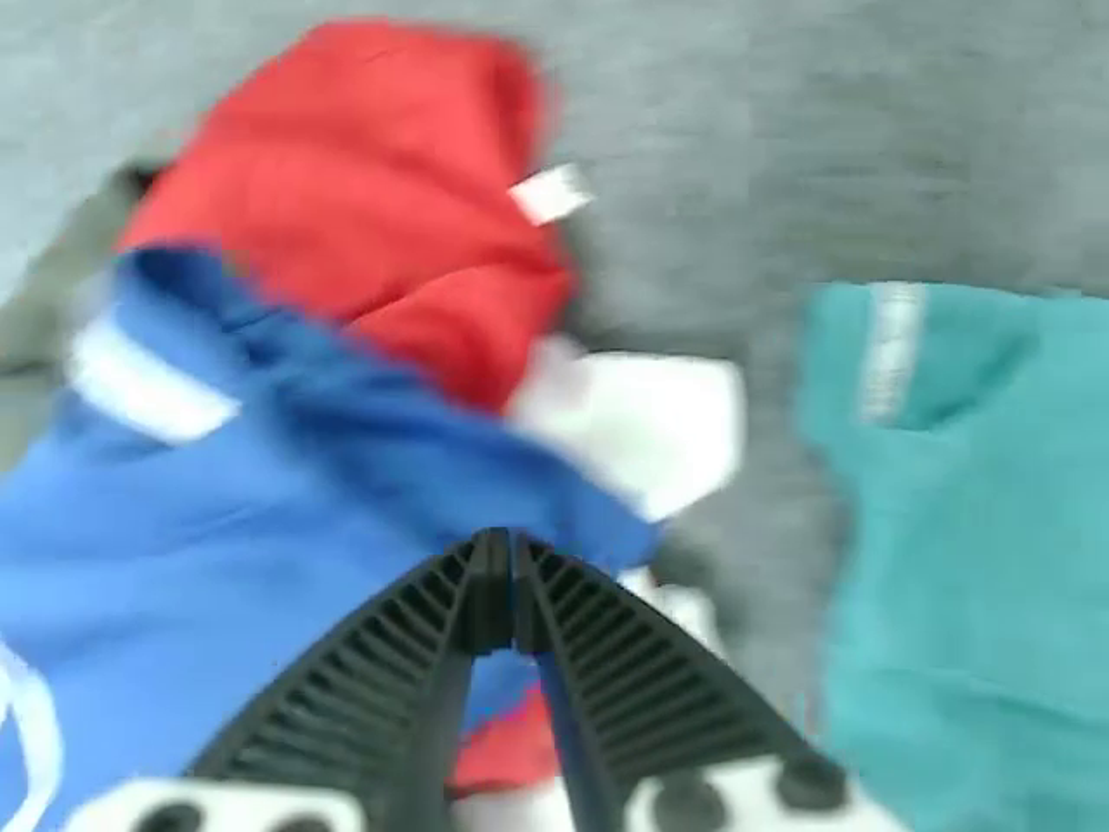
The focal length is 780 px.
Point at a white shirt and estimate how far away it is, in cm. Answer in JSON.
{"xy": [640, 406], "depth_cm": 22.9}
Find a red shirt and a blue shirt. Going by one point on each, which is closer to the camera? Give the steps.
Red shirt: pixel (382, 172), depth ≈ 24.0 cm
Blue shirt: pixel (224, 520), depth ≈ 17.6 cm
Compare the depths: 17.6 < 24.0
Closer to the camera: blue shirt
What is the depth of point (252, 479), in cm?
16.6
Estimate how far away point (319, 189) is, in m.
0.235
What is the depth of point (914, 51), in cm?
24.9
